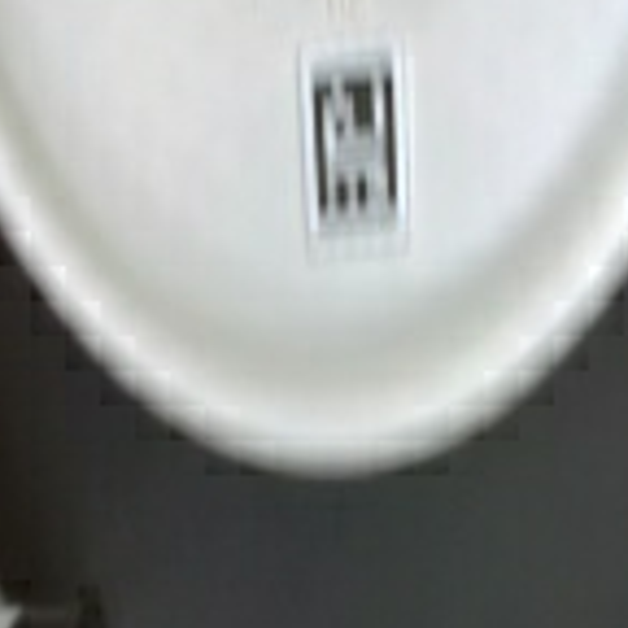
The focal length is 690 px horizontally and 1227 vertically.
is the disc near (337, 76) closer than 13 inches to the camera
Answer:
Yes
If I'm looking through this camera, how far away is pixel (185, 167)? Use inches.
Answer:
6.8 inches
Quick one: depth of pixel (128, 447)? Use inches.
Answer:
7.3 inches
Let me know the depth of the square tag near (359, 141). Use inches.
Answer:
6.8 inches
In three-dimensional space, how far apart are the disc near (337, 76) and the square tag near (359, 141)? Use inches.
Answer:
0.4 inches
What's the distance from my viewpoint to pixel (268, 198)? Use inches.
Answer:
6.8 inches
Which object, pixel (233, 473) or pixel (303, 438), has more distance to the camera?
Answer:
Pixel (233, 473)
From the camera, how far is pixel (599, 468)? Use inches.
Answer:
7.3 inches
